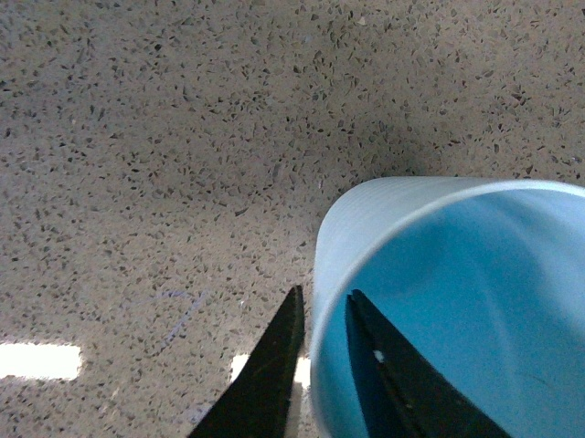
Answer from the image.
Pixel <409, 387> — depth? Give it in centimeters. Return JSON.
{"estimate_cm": 6.4}
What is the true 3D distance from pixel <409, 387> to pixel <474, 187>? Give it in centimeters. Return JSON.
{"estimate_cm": 3.9}
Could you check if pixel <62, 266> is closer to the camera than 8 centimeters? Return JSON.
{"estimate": false}
